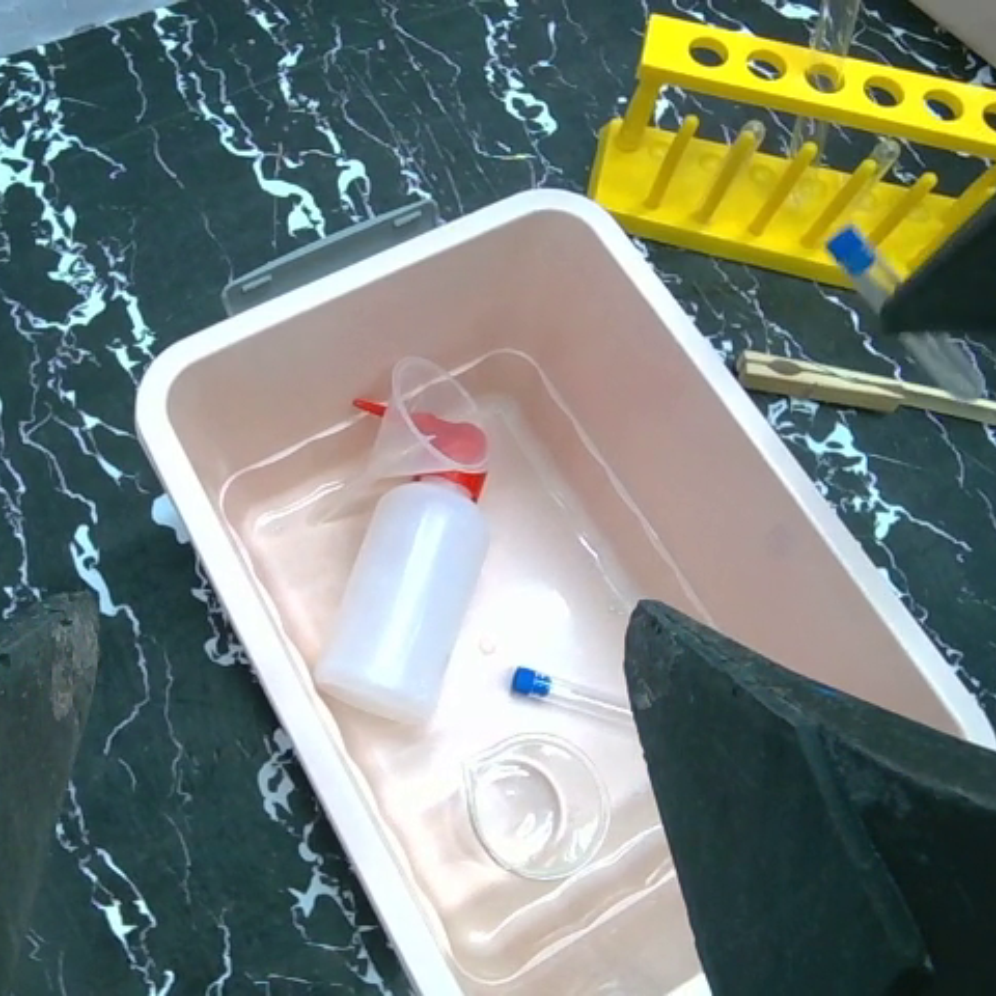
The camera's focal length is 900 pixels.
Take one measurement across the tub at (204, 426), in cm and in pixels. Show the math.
Actual span ≈ 21.3 cm
Edge pixels: (294, 742), (812, 483)
Span in pixels = √((812 - 294)² + (742 - 483)²) = 579 px
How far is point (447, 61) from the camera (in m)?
0.594
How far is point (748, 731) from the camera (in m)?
0.102
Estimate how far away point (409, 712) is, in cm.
39.8
